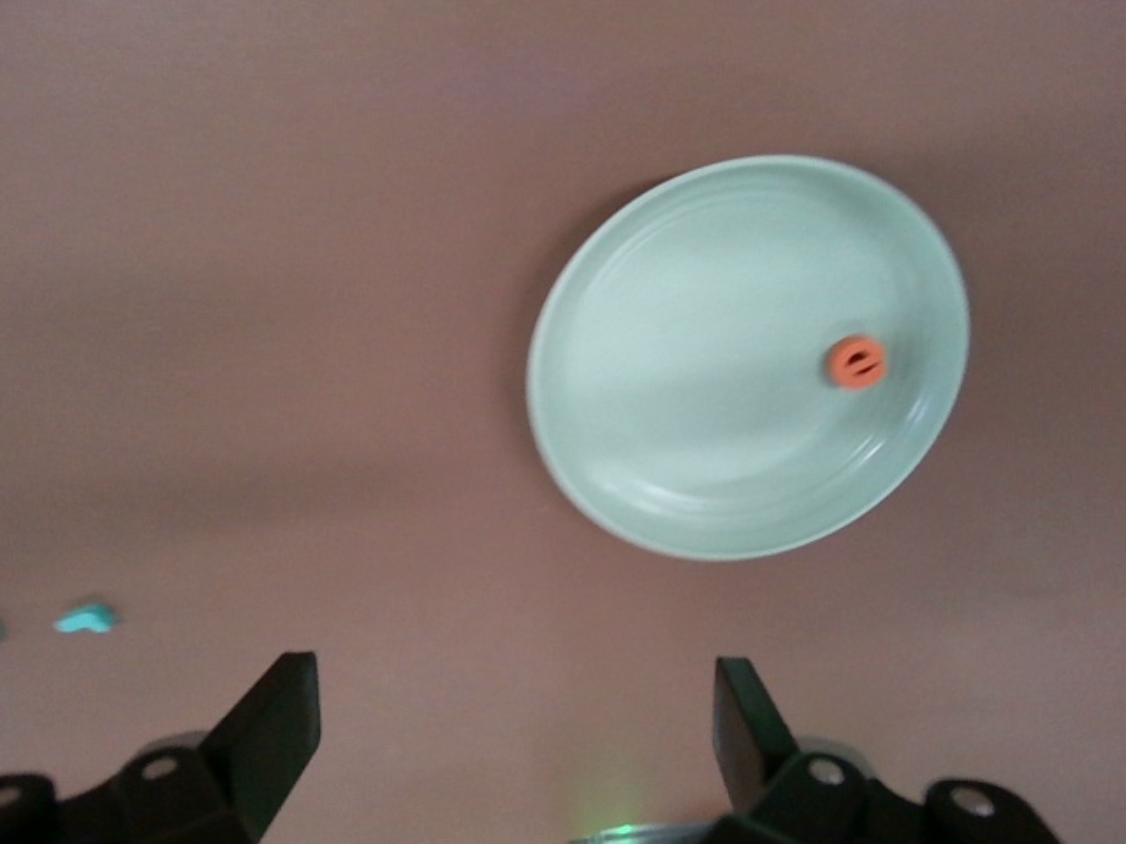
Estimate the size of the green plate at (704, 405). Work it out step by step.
Real size ~ 19.8 cm
Edges: (589, 516), (906, 199)
Size in the image = sqrt((906 - 589)**2 + (516 - 199)**2) = 448 px
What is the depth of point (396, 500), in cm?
36.1
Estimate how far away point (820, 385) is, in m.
0.332
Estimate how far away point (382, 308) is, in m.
0.312
